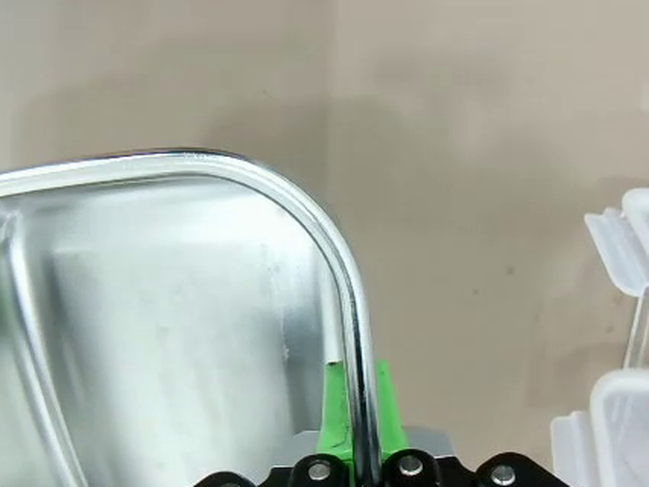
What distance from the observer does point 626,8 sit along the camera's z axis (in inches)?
11.74

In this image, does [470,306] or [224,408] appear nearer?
[224,408]

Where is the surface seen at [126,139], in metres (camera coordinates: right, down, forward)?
(-0.137, -0.073, 0.363)

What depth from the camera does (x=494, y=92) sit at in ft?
1.060

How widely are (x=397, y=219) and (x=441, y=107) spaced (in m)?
0.076

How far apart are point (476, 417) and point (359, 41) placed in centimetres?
26.4

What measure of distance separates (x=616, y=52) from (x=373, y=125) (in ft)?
0.545

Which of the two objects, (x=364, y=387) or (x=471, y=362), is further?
(x=471, y=362)

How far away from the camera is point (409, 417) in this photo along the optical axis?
37.0cm

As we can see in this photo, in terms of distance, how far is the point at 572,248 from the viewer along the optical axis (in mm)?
333

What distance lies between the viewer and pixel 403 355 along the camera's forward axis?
0.363 m

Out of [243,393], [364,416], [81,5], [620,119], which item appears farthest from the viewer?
[81,5]

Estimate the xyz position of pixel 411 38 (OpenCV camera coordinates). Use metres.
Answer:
(0.052, -0.127, 0.324)

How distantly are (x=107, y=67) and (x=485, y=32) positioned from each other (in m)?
0.254

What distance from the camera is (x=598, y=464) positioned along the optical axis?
25.8cm

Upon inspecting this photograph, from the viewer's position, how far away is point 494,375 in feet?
1.169

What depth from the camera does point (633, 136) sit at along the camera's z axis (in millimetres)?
313

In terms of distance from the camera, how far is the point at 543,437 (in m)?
0.360

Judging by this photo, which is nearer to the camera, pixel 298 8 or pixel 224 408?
pixel 224 408

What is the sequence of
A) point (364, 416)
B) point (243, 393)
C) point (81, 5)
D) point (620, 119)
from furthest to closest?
point (81, 5) > point (620, 119) > point (243, 393) > point (364, 416)

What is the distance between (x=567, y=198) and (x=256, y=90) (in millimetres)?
210

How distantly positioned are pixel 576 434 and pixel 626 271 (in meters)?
0.116

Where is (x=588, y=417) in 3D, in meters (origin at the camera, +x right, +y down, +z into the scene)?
(0.158, 0.103, 0.294)
